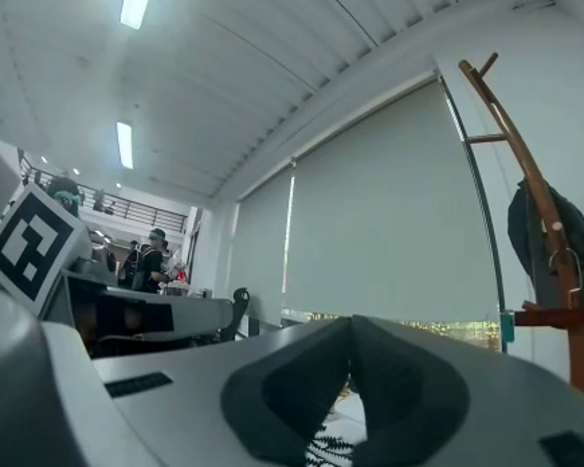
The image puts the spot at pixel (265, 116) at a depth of 213.2 cm.
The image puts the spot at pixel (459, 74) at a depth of 68.9 cm.
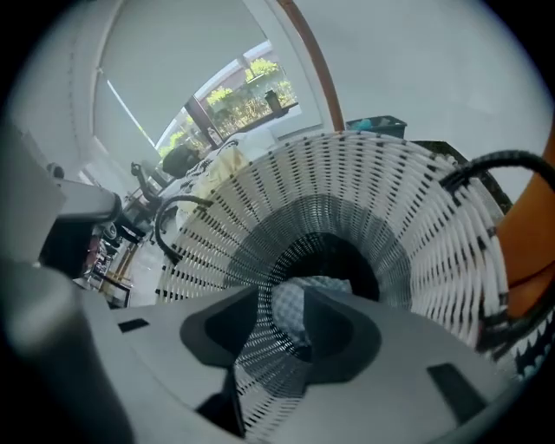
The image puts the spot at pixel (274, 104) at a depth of 76.0 cm.
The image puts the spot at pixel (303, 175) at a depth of 28.9 cm.
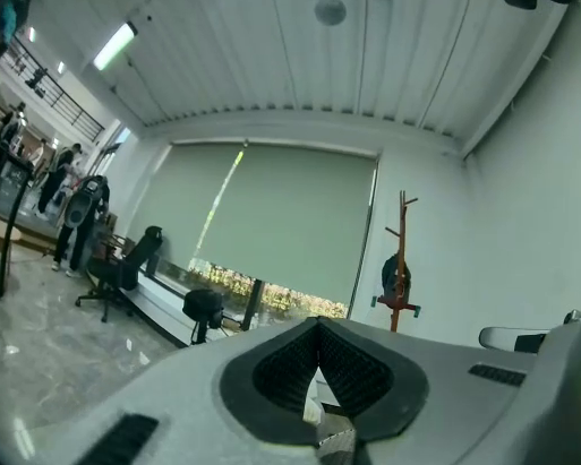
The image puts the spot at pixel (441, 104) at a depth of 106.0 cm.
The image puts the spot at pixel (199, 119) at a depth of 227.6 cm.
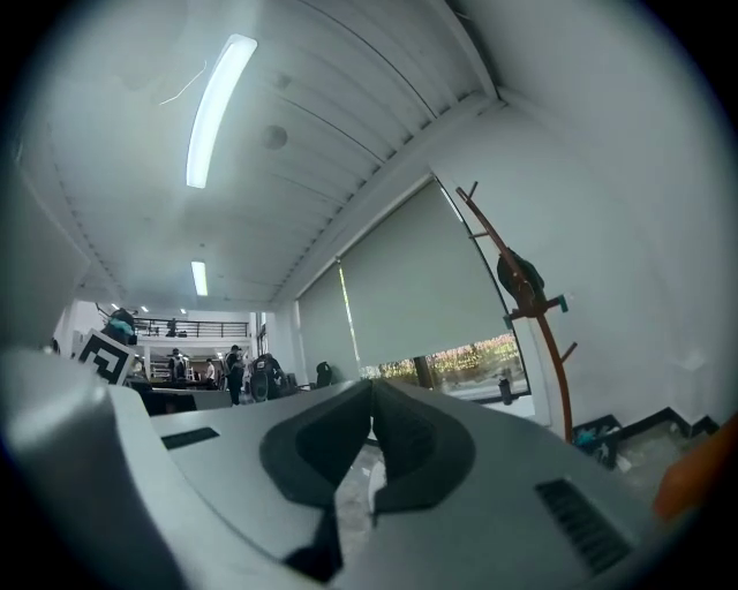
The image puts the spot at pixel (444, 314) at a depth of 143.0 cm.
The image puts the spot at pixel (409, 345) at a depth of 163.9 cm.
